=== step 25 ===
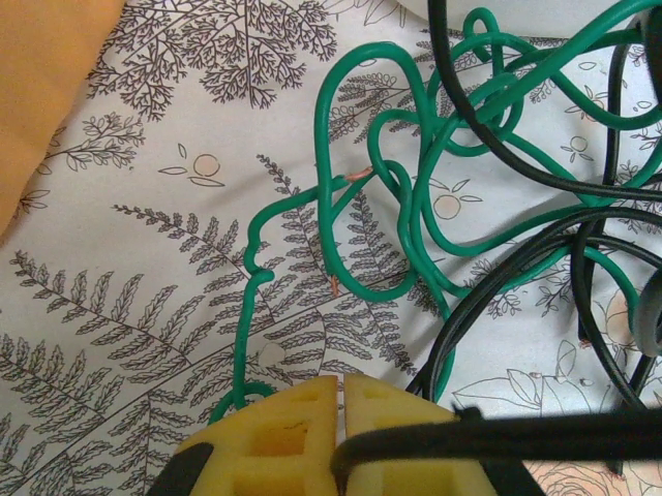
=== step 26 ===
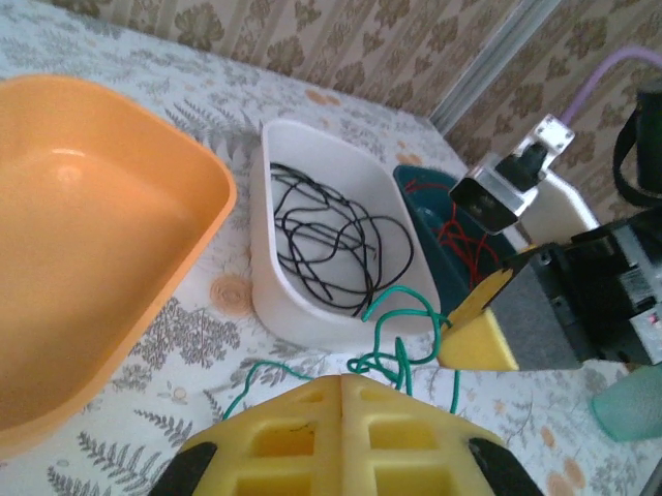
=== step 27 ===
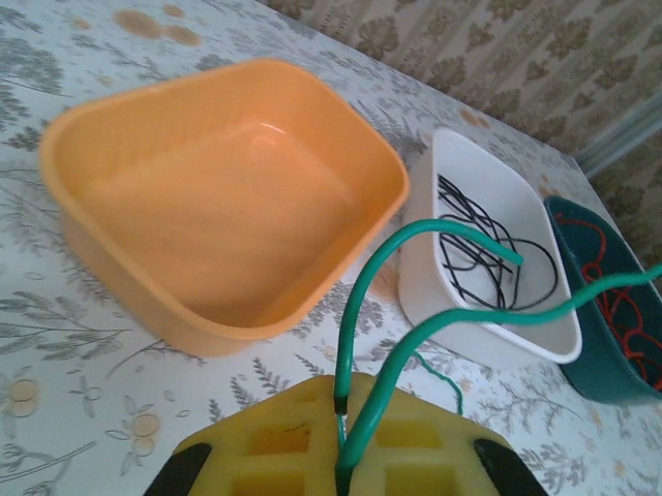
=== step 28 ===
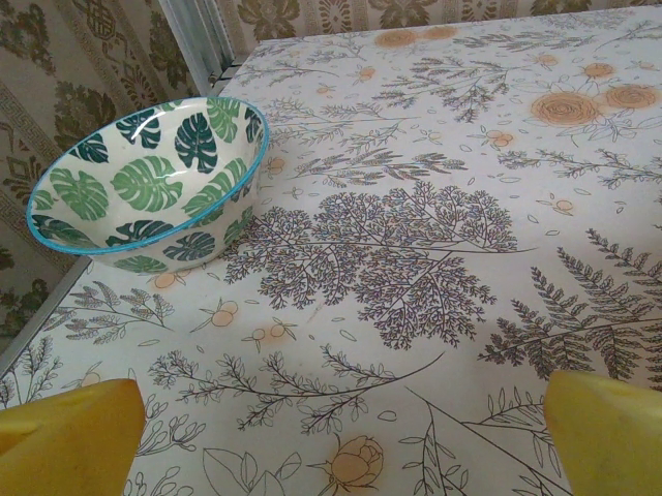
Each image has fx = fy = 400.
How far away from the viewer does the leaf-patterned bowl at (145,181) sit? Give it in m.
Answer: 0.246 meters.
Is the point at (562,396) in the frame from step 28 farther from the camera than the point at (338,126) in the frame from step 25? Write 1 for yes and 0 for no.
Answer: 0
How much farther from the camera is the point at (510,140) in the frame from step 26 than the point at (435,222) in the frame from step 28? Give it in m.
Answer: 0.604 meters.
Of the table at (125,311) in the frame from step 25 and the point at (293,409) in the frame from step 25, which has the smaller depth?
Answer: The point at (293,409) in the frame from step 25.
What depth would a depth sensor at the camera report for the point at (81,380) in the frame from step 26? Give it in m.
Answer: 0.228 meters.
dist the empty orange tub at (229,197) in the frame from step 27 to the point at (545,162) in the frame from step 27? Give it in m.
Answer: 0.646 meters.
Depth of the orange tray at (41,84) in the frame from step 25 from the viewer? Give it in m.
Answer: 0.103 meters.
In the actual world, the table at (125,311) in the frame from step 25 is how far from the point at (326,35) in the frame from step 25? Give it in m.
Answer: 0.105 meters.
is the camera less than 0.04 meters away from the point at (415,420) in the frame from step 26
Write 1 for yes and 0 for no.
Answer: 0
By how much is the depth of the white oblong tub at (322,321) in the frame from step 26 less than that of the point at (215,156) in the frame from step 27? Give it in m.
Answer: 0.046 meters.
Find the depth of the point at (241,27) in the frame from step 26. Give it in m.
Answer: 0.569 meters.
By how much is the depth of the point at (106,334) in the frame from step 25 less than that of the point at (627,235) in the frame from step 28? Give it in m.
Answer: 0.081 meters.
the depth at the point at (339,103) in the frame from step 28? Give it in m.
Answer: 0.313 meters.
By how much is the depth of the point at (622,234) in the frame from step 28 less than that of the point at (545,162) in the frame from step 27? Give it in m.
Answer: 0.549 meters.
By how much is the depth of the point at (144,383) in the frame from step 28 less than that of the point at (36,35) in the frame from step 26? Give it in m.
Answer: 0.218 meters.
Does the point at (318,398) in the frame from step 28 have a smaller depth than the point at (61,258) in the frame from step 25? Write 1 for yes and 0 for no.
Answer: 0
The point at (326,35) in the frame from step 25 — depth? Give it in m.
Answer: 0.131 meters.
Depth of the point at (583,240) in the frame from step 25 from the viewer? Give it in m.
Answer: 0.116 meters.
